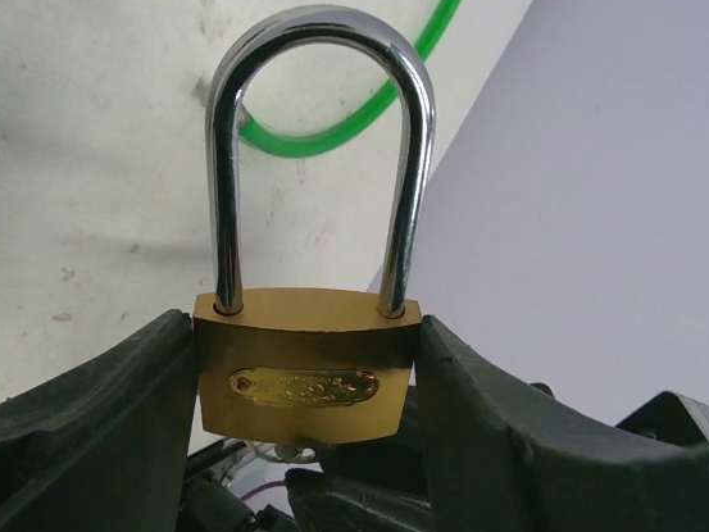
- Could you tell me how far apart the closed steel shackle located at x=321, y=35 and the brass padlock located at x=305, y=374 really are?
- 7.3cm
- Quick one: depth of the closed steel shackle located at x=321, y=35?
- 10.3cm
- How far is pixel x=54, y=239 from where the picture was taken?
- 21.2cm
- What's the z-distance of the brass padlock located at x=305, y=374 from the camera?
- 12.9cm
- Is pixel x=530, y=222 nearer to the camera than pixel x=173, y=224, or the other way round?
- pixel x=173, y=224
